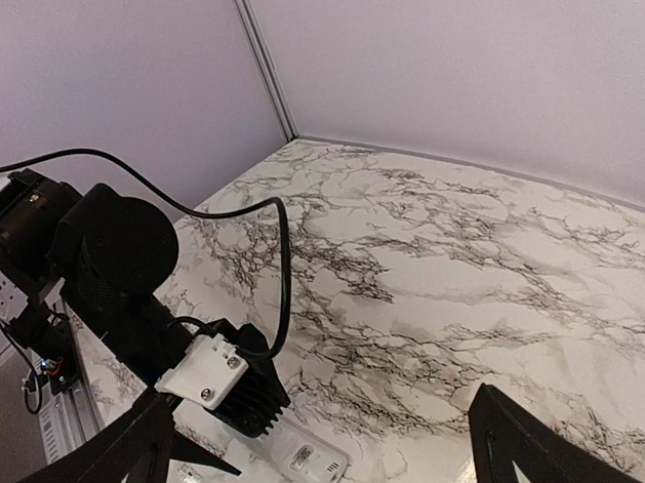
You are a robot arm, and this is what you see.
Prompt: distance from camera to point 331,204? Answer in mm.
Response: 620 mm

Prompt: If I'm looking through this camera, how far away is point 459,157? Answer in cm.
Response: 64 cm

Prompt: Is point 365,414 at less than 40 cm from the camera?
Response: yes

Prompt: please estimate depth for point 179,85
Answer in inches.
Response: 29 in

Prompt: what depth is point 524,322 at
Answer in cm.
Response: 34 cm

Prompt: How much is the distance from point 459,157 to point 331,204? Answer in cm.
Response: 27 cm

